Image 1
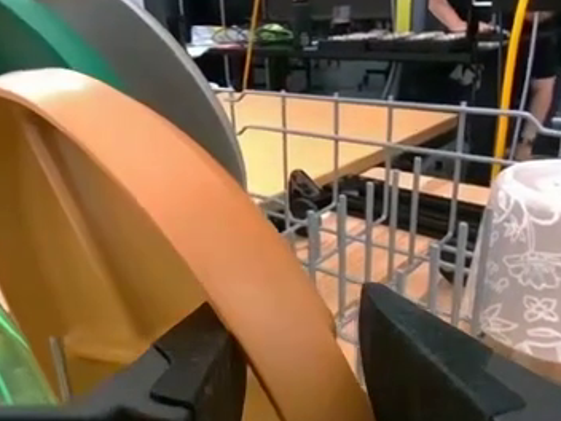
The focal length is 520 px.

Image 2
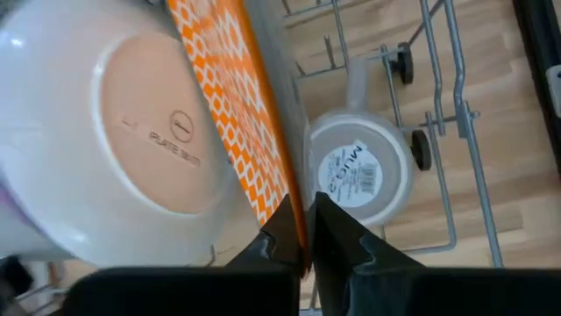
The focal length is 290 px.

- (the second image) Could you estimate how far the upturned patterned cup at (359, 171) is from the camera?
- about 19.9 cm
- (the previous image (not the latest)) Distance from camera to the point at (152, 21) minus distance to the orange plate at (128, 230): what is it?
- about 18.7 cm
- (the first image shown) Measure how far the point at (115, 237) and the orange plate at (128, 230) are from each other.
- about 0.9 cm
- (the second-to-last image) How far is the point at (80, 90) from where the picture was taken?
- about 10.2 cm
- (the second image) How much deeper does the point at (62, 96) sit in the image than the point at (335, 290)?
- about 8.7 cm
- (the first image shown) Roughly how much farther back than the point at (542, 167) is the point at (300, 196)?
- about 31.5 cm
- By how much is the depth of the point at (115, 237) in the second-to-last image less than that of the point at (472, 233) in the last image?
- 16.1 cm
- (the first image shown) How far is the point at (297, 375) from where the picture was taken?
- about 8.5 cm
